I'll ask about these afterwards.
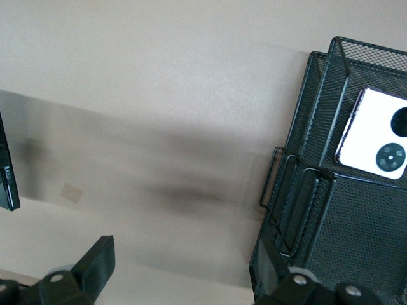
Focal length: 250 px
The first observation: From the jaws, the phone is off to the right as seen in the photo.
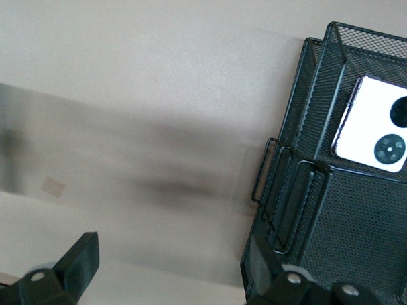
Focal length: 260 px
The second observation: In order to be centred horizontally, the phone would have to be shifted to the left.
